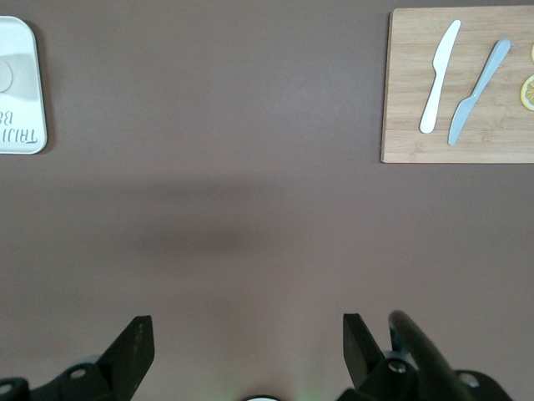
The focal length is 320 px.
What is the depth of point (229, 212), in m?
0.582
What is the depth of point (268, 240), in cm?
58.9
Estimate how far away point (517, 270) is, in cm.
58.2
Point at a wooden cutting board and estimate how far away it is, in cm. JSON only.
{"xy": [497, 133], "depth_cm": 52.1}
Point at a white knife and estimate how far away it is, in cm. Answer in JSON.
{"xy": [442, 56], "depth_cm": 50.0}
